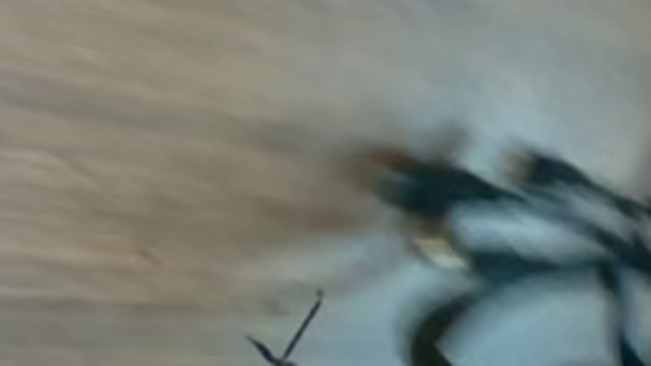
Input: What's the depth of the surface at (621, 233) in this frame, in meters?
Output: It's roughly 0.342 meters from the lens.
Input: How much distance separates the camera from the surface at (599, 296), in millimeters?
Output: Approximately 342 millimeters.
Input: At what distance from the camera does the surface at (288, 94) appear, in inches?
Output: The surface at (288, 94) sits about 10.5 inches away.
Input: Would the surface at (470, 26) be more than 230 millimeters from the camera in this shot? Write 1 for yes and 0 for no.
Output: 1
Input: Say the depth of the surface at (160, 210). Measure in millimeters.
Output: It's 258 millimeters away.
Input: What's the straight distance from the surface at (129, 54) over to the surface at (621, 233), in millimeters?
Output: approx 216 millimeters
